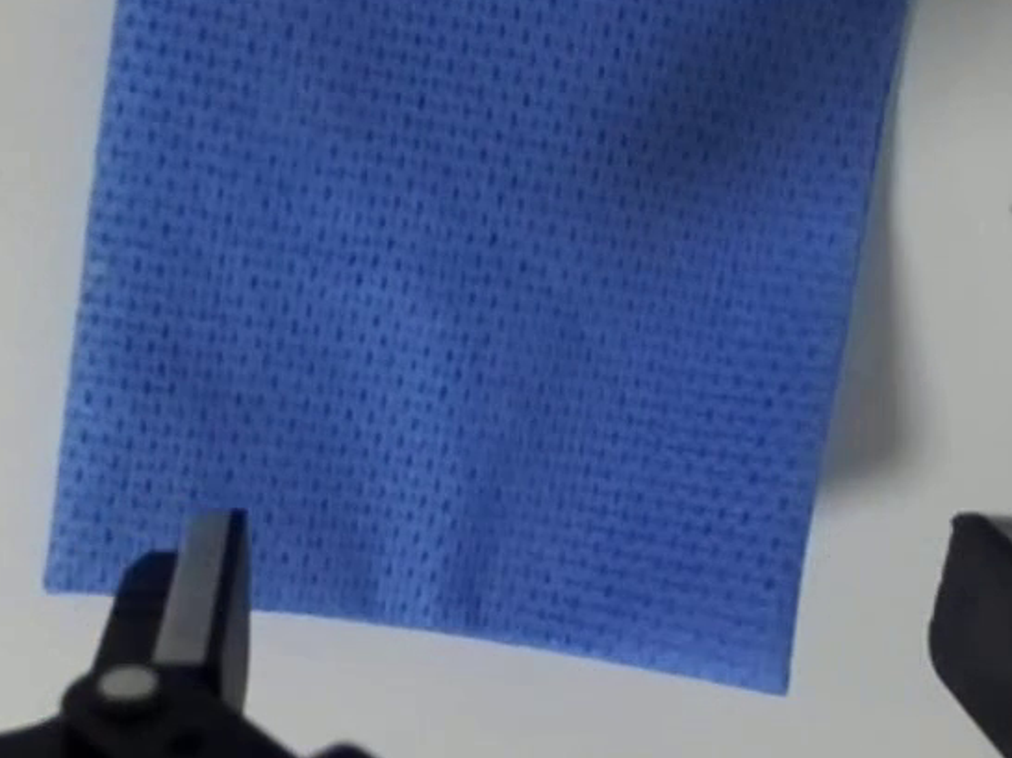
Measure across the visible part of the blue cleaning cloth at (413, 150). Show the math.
Physical size ≈ 13.2 cm
Edge pixels: (107, 107), (865, 214)
Size in pixels = √((865 - 107)² + (214 - 107)²) = 766 px
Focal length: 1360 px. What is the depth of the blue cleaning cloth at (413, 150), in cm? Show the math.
Distance from the camera = focal length × physical size / size in pixels = 1360 × 13.2 / 766 = 23.4 cm
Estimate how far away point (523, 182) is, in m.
0.23
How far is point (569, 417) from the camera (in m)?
0.24
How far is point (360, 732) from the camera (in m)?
0.26
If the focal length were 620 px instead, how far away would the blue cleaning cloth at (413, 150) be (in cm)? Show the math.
Distance from the camera = focal length × physical size / size in pixels = 620 × 13.2 / 766 = 10.7 cm
